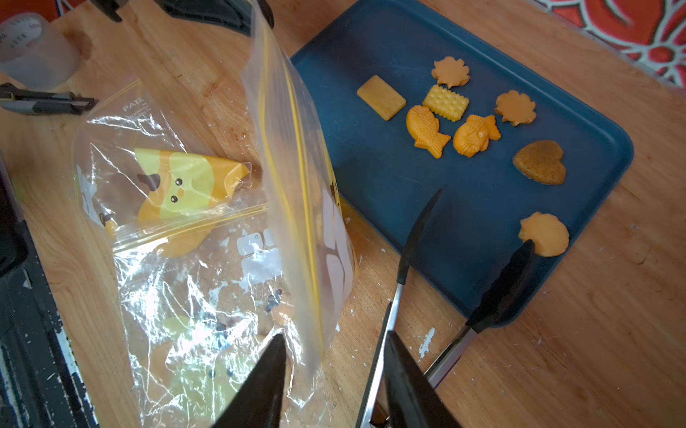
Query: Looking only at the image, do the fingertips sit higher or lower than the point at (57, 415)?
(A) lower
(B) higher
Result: (B)
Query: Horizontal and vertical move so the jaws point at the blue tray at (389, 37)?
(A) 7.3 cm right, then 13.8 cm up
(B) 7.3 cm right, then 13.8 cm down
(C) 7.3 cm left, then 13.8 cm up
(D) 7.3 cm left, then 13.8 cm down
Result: (A)
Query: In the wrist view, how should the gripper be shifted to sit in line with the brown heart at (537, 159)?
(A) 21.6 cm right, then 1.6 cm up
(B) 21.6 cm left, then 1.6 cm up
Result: (A)
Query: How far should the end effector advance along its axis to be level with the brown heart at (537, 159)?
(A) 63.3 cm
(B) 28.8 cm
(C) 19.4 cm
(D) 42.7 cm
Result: (C)
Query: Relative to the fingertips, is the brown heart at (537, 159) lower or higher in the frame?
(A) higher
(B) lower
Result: (A)
